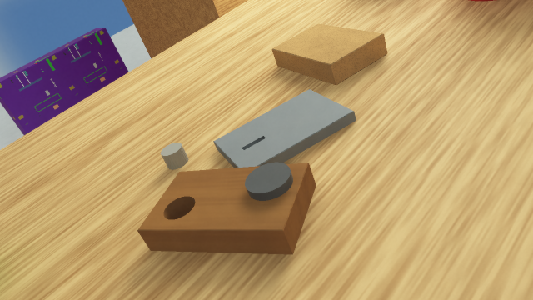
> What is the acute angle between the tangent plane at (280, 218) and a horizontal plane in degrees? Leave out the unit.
0
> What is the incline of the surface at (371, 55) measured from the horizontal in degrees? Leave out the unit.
90
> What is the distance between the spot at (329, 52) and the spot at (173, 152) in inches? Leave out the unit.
7
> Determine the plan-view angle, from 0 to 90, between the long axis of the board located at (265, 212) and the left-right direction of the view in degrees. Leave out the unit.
19
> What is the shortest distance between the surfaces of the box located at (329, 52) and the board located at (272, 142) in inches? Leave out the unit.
1
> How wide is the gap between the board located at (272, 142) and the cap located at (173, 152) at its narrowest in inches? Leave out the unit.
1
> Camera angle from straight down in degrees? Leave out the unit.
59
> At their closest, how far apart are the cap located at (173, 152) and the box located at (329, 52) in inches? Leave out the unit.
6
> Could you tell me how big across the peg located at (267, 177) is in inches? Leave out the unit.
1
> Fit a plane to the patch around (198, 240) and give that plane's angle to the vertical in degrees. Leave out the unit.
0
